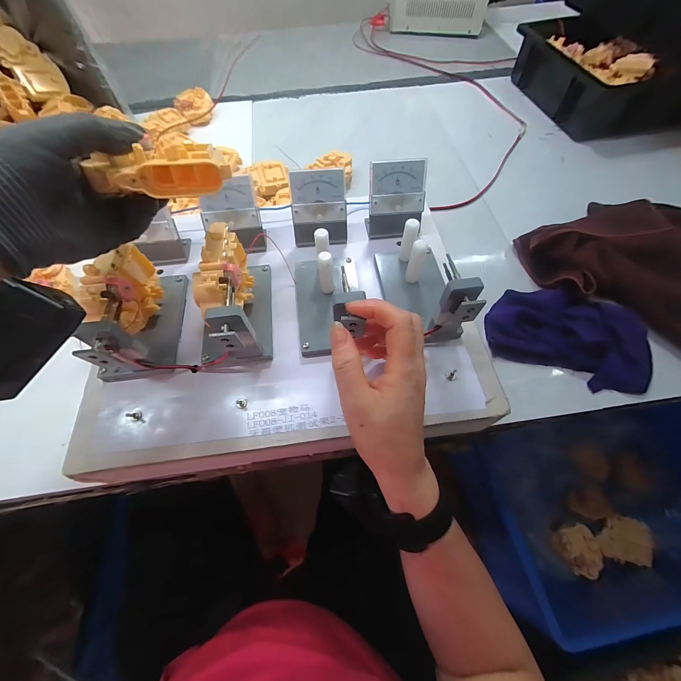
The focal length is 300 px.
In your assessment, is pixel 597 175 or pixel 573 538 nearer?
pixel 597 175

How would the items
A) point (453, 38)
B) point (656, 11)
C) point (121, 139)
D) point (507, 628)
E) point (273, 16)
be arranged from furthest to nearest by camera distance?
point (273, 16), point (453, 38), point (656, 11), point (507, 628), point (121, 139)

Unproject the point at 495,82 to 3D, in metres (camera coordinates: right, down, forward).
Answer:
(0.374, -0.625, 0.721)

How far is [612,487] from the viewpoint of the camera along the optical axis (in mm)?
830

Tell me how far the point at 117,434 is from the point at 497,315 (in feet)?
1.466

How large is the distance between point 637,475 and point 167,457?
42.40 inches

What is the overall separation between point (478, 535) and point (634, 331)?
0.614 m

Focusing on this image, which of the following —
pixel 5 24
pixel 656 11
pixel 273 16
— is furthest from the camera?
pixel 273 16

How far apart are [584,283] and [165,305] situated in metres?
0.503

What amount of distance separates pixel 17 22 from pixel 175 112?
229mm

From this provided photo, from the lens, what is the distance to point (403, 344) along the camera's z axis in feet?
0.696

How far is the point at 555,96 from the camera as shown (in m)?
0.600

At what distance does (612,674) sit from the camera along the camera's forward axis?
55.4 cm

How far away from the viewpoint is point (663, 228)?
0.405 metres

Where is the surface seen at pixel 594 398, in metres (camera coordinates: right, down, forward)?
(0.305, 0.070, 0.357)

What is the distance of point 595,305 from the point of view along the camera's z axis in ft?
1.209

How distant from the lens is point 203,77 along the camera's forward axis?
740 millimetres

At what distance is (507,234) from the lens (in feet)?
1.571

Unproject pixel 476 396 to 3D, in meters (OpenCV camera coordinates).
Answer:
(0.129, 0.053, 0.282)

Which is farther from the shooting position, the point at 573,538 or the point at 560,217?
the point at 573,538

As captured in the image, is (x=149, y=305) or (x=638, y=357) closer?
(x=149, y=305)

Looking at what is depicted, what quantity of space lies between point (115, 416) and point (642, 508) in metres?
1.187

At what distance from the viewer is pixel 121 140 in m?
0.201
